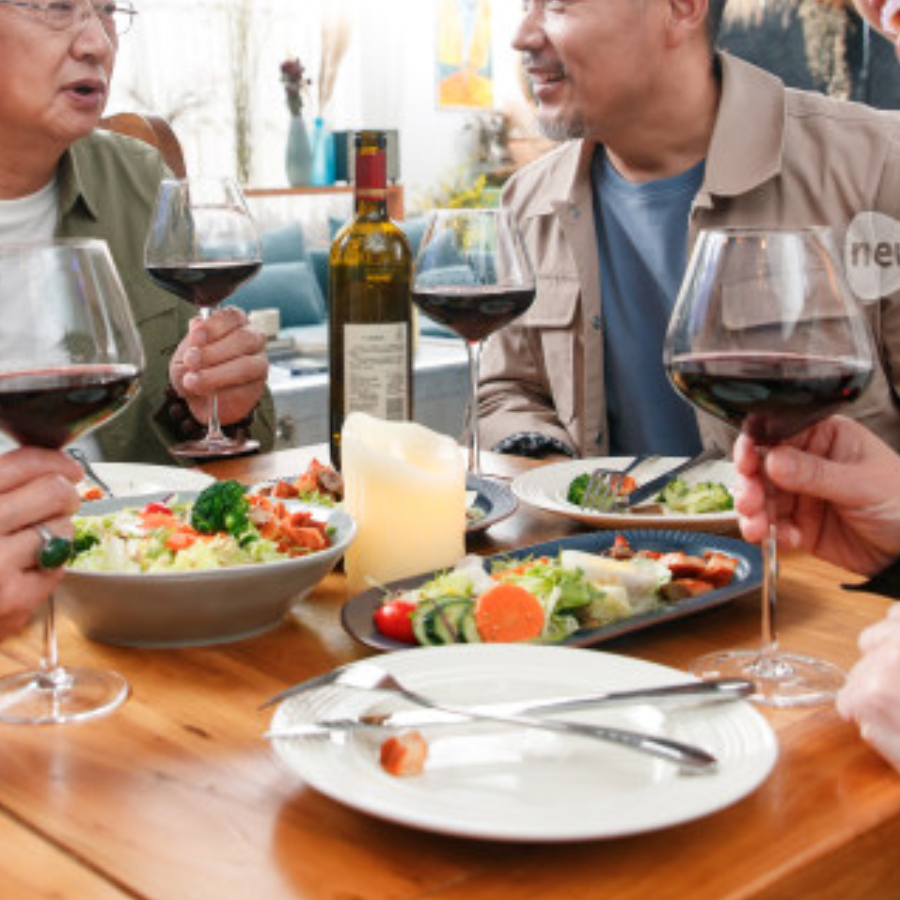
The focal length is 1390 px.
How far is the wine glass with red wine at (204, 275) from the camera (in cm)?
158.3
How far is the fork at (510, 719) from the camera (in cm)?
75.0
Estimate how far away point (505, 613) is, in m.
0.985
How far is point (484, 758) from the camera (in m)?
0.768
